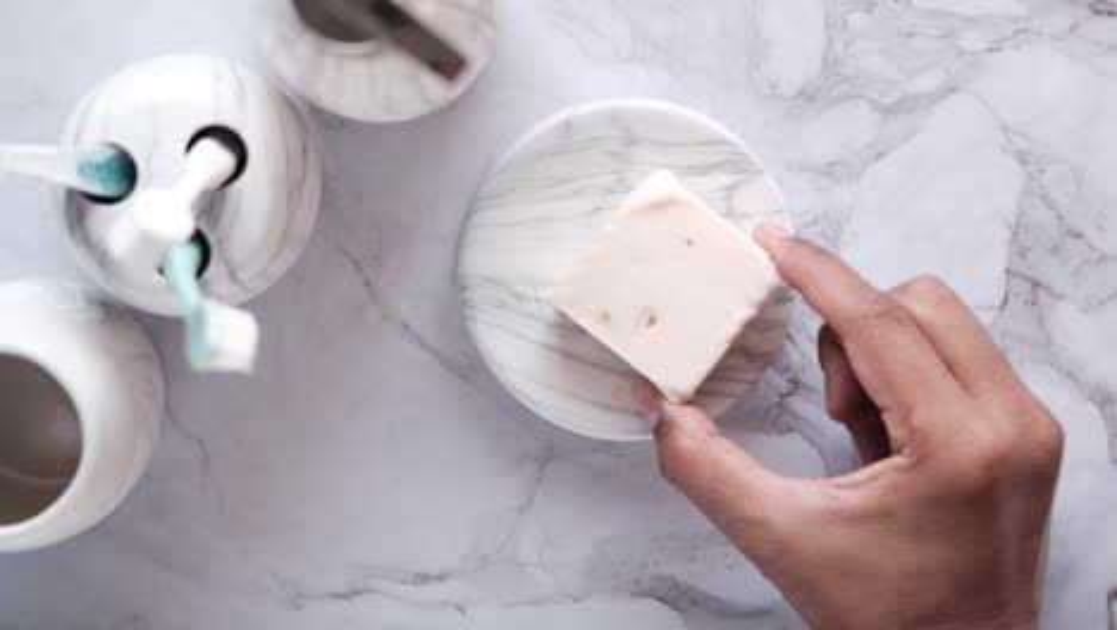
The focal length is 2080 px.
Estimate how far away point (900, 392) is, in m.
0.68
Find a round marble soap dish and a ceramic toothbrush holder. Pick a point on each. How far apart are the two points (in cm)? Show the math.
Round marble soap dish: pixel (562, 230), depth ≈ 71.0 cm
Ceramic toothbrush holder: pixel (158, 153), depth ≈ 64.0 cm
Gap in the image plane ≈ 12.6 cm
Depth gap = 71.0 − 64.0 = 7.0 cm
Distance = √(gap in the image plane² + depth gap²) = √(12.6² + 7.0²) = 14.4 cm
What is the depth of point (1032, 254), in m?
0.75
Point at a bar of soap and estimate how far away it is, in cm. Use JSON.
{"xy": [669, 285], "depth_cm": 67.7}
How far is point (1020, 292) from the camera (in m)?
0.75
